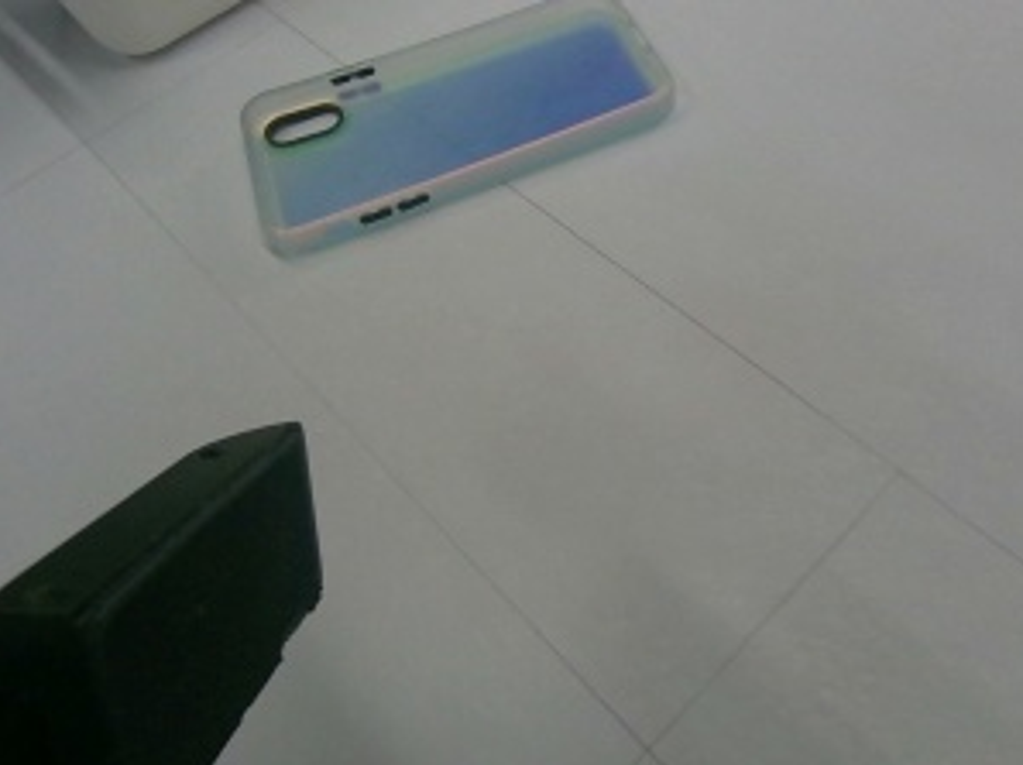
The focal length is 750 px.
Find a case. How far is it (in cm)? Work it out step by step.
Pixel: (454, 118)
Edges: (253, 185), (653, 50)
Size in pixels = √((653 − 253)² + (185 − 50)²) = 422 px
Actual size ≈ 15.4 cm
Distance = focal length × actual size ÷ size in pixels = 750 × 15.4 ÷ 422 = 27.4 cm
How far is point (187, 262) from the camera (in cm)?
25.2
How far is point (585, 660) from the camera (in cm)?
17.9
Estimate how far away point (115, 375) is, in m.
0.233
